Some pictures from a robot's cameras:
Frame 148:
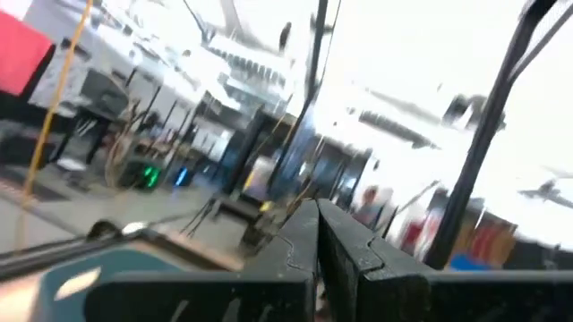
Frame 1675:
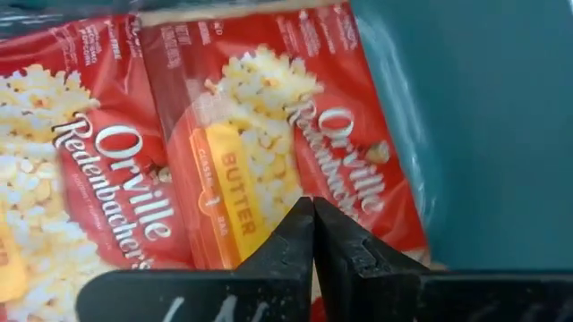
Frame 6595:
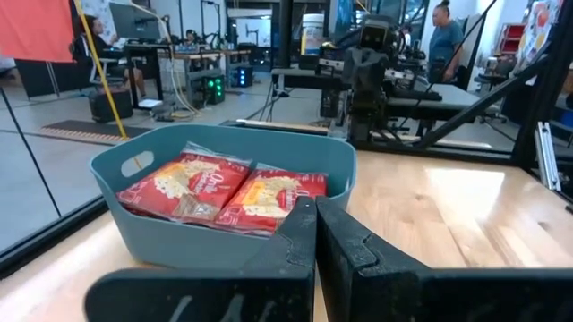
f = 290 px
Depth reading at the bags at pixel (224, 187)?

0.35 m

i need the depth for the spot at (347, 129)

0.77 m

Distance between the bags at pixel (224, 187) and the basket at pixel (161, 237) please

0.09 m

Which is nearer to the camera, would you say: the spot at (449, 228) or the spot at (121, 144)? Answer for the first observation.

the spot at (449, 228)

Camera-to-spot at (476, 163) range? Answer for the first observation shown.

0.76 m

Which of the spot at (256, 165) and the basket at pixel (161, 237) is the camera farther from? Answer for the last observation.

the spot at (256, 165)

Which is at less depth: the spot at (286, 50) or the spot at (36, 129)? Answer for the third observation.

the spot at (286, 50)

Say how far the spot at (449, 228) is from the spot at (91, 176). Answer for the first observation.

4.70 m

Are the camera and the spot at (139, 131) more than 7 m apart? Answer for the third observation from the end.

no

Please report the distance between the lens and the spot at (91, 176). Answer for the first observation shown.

4.14 m

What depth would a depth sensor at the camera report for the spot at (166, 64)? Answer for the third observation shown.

4.59 m

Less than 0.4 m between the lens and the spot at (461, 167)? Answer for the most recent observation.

no

